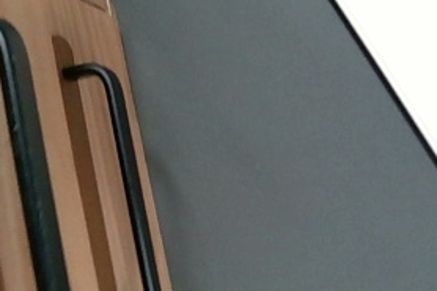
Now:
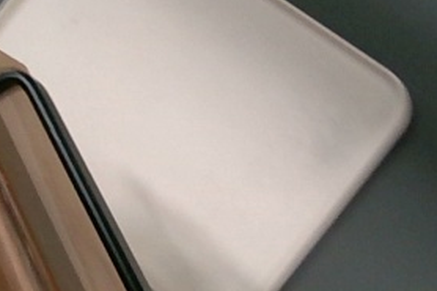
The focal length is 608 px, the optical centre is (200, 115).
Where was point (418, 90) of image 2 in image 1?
out of view
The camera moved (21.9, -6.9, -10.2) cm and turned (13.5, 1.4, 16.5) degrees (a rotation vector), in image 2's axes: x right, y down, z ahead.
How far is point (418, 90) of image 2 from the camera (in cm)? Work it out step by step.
In image 1: out of view, so can't triangulate
Estimated depth ~ 50.9 cm
